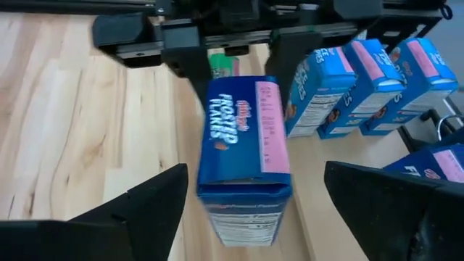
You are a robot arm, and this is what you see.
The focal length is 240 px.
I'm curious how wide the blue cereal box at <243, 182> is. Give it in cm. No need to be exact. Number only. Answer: 4
